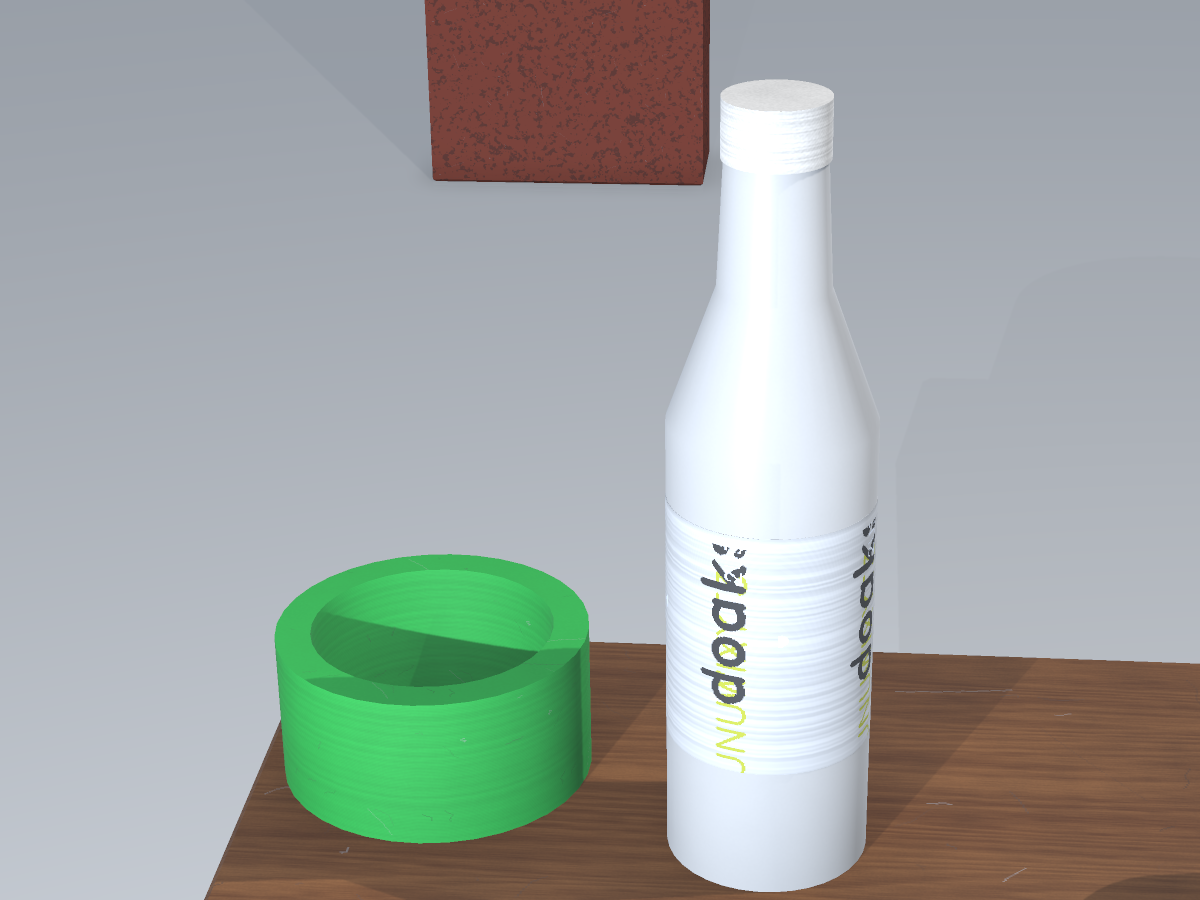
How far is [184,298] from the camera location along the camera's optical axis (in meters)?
3.099

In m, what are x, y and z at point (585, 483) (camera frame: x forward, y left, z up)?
(2.583, 0.015, -0.035)

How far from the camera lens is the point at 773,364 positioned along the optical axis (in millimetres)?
655

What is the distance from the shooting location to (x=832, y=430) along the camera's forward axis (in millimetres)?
660

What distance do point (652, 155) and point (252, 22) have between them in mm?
1168

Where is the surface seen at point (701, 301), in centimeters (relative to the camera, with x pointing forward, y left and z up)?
(306.1, -12.7, 18.6)

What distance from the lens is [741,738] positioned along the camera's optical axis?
69.4 centimetres

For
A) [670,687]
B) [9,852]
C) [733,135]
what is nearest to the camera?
[733,135]

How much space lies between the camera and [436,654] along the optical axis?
2.666 feet

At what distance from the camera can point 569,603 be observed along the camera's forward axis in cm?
77.7

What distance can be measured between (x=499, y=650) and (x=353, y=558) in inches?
64.63

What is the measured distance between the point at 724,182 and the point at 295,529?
6.171 feet

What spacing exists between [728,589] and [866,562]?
0.041m

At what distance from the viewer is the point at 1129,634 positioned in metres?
2.268

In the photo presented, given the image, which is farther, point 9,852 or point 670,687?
point 9,852

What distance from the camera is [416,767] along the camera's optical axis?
2.393 ft

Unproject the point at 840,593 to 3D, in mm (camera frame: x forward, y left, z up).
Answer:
(680, -67, -40)

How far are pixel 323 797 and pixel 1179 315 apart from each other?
2395 millimetres

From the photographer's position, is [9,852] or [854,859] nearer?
[854,859]

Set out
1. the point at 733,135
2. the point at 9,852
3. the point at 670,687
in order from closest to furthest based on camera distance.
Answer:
the point at 733,135, the point at 670,687, the point at 9,852

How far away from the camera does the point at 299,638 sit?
0.759 meters

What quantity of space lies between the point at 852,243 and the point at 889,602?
1.006 m
